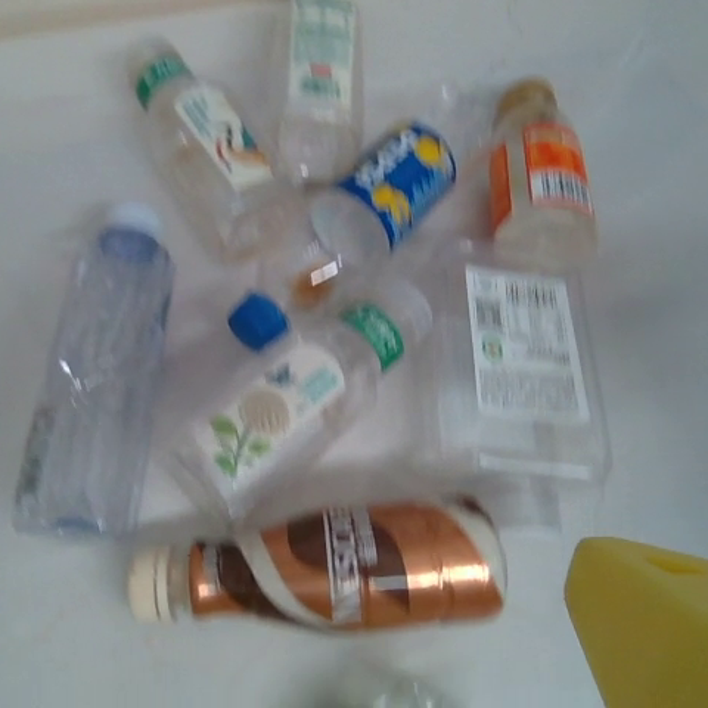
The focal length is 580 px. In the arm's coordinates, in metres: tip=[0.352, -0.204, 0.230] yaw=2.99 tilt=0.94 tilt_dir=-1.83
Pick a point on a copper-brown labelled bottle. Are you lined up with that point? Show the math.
Copper-brown labelled bottle: at (341, 567)
Spot straight below the gripper: (217, 627)
Offset right in the picture ≈ 0.048 m
Offset up in the picture ≈ 0.021 m
Picture right, in the arm's axes = (cos(yaw), sin(yaw)) = (cos(2.99), sin(2.99)) = (-0.989, 0.151)
Picture up, in the arm's axes = (-sin(yaw), cos(yaw)) = (-0.151, -0.989)
Move = offset right × picture right + offset up × picture up = 0.048 × (-0.989, 0.151) + 0.021 × (-0.151, -0.989) = (-0.051, -0.014) m
Goal = tip + move = (0.352, -0.204) + (-0.051, -0.014) = (0.301, -0.218) m
Distance to move = √((-0.051)² + (-0.014)²) = 0.053 m
Lined up (within 0.02 m)? 0.053 ≥ 0.02, so no
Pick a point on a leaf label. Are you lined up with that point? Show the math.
Leaf label: at (267, 400)
Spot straight below the gripper: (217, 627)
Offset right in the picture ≈ 0.017 m
Offset up in the picture ≈ 0.093 m
Picture right, in the arm's axes = (cos(yaw), sin(yaw)) = (cos(2.99), sin(2.99)) = (-0.989, 0.151)
Picture up, in the arm's axes = (-sin(yaw), cos(yaw)) = (-0.151, -0.989)
Move = offset right × picture right + offset up × picture up = 0.017 × (-0.989, 0.151) + 0.093 × (-0.151, -0.989) = (-0.031, -0.089) m
Goal = tip + move = (0.352, -0.204) + (-0.031, -0.089) = (0.321, -0.293) m
Distance to move = √((-0.031)² + (-0.089)²) = 0.094 m
Lined up (within 0.02 m)? 0.094 ≥ 0.02, so no
